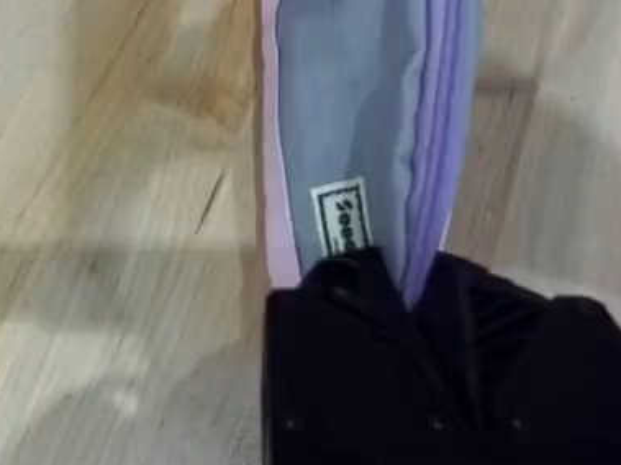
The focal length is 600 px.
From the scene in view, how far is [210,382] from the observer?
246 millimetres

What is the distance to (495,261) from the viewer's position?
298 millimetres

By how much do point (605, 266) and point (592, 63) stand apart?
11.2cm

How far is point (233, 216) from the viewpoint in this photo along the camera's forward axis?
263 millimetres

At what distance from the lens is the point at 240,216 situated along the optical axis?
10.38 inches

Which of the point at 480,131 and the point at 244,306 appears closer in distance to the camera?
the point at 244,306

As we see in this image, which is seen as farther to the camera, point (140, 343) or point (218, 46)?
point (218, 46)

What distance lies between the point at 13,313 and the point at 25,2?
137 mm

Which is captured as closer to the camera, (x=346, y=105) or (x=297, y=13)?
(x=346, y=105)

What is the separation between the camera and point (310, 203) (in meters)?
0.22

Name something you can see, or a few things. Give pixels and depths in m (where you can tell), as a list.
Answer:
- darker purple zipper band (438, 100)
- small white label (343, 221)
- bag (362, 84): 0.205 m

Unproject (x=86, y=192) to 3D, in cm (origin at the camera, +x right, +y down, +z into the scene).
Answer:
(-9.5, -1.7, 24.5)

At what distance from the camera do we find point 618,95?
1.119ft

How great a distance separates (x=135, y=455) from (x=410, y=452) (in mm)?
163

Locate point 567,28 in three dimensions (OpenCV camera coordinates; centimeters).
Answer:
(14.0, -11.2, 34.0)

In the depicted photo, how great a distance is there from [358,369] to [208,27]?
205 millimetres

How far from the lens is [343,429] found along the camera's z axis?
109 mm

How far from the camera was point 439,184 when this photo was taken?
186 millimetres
